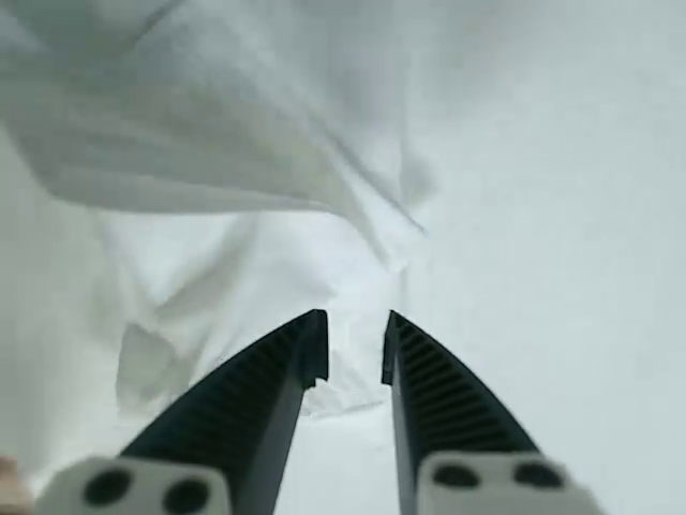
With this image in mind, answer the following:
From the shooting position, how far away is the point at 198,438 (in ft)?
0.280

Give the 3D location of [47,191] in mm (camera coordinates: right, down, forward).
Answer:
(-108, -22, 182)

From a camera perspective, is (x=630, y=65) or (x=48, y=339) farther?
(x=48, y=339)

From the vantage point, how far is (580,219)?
19.1 cm

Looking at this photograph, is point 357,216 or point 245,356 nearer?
point 245,356

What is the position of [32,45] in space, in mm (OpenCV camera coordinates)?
(-100, -68, 161)

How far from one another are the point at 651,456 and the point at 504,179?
176 mm

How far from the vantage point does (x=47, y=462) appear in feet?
0.786

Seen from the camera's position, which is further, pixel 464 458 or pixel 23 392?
pixel 23 392

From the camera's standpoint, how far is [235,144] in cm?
17.6

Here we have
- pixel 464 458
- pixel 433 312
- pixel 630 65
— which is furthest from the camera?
pixel 433 312

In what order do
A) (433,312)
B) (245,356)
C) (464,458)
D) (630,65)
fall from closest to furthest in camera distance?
(464,458) < (245,356) < (630,65) < (433,312)

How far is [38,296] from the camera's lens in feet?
0.658

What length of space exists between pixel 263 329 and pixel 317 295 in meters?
0.029

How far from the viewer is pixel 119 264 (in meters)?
0.195

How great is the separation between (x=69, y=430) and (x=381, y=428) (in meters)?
0.148

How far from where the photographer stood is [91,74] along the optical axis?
0.165 meters

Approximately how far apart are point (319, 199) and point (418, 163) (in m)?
0.039

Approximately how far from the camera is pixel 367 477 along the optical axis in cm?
24.9

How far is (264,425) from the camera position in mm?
90

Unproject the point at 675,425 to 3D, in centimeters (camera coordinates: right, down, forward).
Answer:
(16.7, 8.6, 24.0)

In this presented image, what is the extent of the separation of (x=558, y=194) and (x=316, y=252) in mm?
96

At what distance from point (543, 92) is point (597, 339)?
0.371 ft
